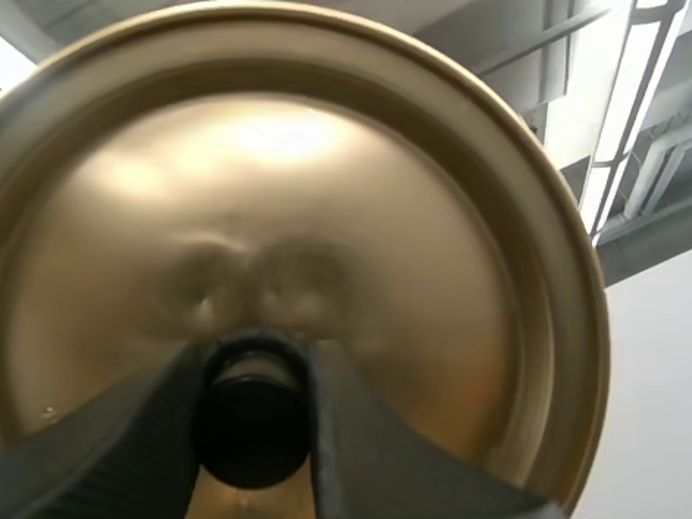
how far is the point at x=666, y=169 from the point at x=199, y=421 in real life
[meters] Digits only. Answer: 5.99
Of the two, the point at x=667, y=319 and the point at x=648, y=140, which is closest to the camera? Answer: point at x=667, y=319
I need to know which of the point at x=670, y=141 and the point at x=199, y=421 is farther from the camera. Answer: point at x=670, y=141
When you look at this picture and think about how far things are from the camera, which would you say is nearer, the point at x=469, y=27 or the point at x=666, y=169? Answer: point at x=469, y=27
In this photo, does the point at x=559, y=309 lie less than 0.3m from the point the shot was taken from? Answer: Yep.
